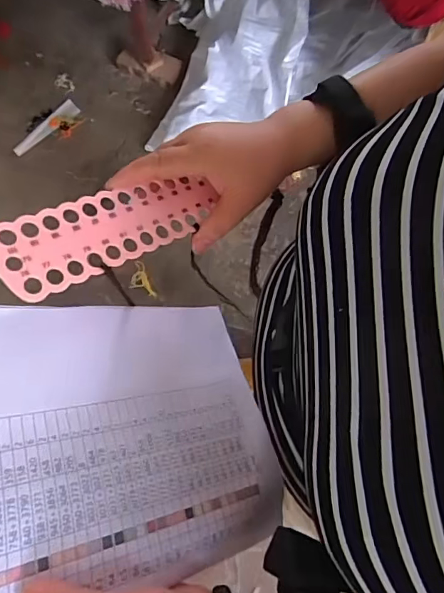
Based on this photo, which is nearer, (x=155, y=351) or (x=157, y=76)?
(x=155, y=351)

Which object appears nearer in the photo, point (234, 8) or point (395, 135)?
point (395, 135)

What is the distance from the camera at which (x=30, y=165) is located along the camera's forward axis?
1.59 metres

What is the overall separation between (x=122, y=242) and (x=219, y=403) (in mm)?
166

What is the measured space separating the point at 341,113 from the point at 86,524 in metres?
0.36

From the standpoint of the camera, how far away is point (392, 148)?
0.27m

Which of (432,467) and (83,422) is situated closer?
(432,467)

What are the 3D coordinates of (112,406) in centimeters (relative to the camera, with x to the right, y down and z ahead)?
(-8.4, 8.2, 35.9)

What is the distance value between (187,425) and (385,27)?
1356 mm

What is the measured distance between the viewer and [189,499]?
1.149ft

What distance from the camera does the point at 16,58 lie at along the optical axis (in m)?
1.67

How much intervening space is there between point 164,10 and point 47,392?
5.991 ft

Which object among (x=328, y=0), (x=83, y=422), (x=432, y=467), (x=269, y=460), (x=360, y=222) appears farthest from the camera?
(x=328, y=0)

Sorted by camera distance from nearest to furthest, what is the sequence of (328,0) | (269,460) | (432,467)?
1. (432,467)
2. (269,460)
3. (328,0)

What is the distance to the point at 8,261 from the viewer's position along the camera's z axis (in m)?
0.30

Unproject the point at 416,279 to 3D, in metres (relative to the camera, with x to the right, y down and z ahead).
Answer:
(0.104, -0.010, 0.246)

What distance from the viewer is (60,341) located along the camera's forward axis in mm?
355

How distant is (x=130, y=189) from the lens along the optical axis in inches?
14.06

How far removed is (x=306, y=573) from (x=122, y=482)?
0.13m

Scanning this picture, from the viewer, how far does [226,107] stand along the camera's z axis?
1.51 metres

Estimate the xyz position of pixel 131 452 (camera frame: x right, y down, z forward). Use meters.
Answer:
(-0.066, 0.112, 0.346)

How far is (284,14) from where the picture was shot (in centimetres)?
139.1

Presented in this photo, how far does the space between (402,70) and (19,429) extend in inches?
17.06
